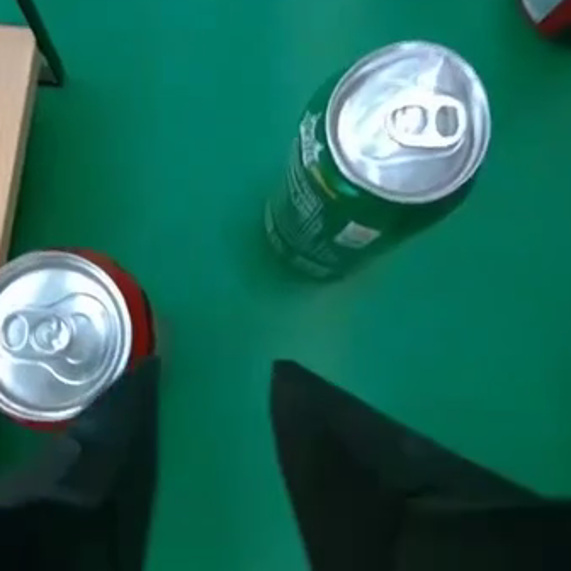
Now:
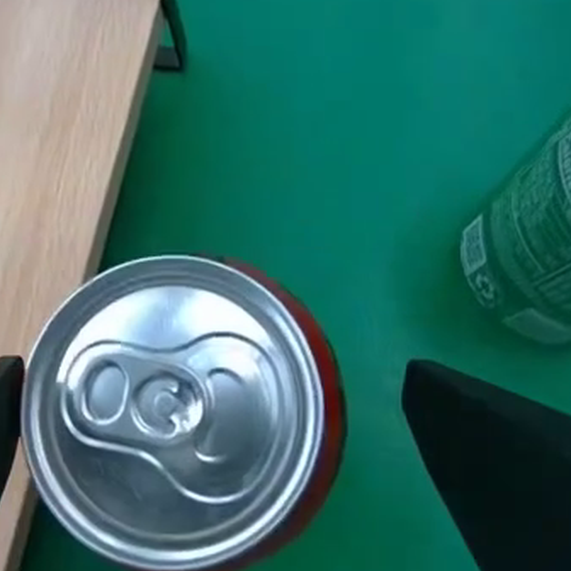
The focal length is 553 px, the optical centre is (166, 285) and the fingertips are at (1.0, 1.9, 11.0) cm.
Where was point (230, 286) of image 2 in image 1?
[81, 267]
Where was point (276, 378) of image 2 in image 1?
[108, 315]
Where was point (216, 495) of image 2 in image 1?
[79, 380]
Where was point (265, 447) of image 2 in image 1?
[104, 352]
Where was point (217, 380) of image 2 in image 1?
[77, 319]
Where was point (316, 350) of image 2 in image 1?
[128, 299]
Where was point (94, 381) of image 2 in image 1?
[8, 326]
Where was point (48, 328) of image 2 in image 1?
out of view
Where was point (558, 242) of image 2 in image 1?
[294, 217]
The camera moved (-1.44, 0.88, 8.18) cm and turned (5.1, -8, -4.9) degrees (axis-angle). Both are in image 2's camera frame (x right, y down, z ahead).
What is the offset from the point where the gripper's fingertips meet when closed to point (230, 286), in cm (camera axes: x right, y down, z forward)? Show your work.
In image 1: (81, 267)
Lens distortion: small
Without the rotation = (81, 267) rotated by (-5.1, 8, 4.9) degrees = (159, 312)
Disparity in x = 159 - 230 = -71 px
Pixels from centre = 159 - 166 = -7 px
Depth = (focal length × move right - pixels from centre × move ahead) / disparity = (553 × (-1.44) - (-7) × 8.18) / (-71) = (-796.32 - (-57.26)) / (-71) = -739.06 / (-71) = 10.4 cm
Right of the camera = (x - centre x) × depth / focal length = (230 - 166) × 10.4 / 553 = 1.2 cm
Down from the camera = (y - centre y) × depth / focal length = (286 - 285) × 10.4 / 553 = 0.0 cm
Offset = (right, down, depth) - fingertips = (1.2, 0.0, 10.4) - (1.0, 1.9, 11.0) = (0.2, -1.9, -0.6) cm
Would the fingertips close on that exact spot? no
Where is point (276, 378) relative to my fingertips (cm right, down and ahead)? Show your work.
In image 1: (108, 315)
Lens distortion: small
Without the rotation = (108, 315) rotated by (-5.1, 8, 4.9) degrees = (181, 363)
Disparity in x = 181 - 276 = -95 px
Pixels from centre = 181 - 166 = 15 px
Depth = (focal length × move right - pixels from centre × move ahead) / disparity = (553 × (-1.44) - 15 × 8.18) / (-95) = (-796.32 - 122.7) / (-95) = -919.02 / (-95) = 9.7 cm
Right of the camera = (x - centre x) × depth / focal length = (276 - 166) × 9.7 / 553 = 1.9 cm
Down from the camera = (y - centre y) × depth / focal length = (378 - 285) × 9.7 / 553 = 1.6 cm
Offset = (right, down, depth) - fingertips = (1.9, 1.6, 9.7) - (1.0, 1.9, 11.0) = (0.9, -0.3, -1.3) cm
Would the fingertips close on that exact spot? yes
